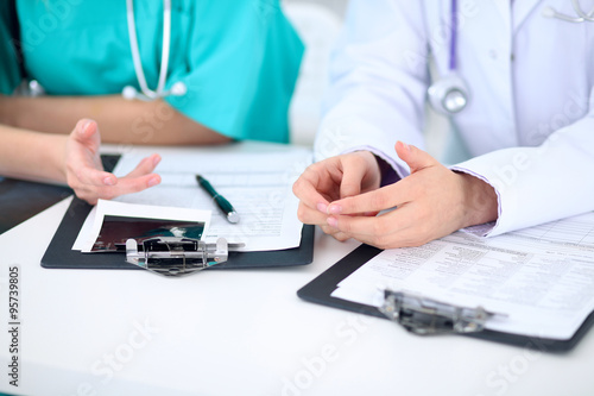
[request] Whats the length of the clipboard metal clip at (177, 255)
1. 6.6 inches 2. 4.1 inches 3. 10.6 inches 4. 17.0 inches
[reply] 2
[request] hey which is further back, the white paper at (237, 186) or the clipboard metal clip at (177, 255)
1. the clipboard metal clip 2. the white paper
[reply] 2
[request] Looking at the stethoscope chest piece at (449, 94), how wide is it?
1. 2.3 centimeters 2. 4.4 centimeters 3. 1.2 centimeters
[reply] 2
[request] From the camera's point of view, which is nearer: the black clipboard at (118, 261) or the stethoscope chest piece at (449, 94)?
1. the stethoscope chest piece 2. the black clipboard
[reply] 2
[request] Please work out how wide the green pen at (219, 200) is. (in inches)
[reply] 0.4 inches
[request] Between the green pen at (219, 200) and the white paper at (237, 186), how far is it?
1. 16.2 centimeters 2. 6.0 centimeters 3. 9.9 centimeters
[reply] 2
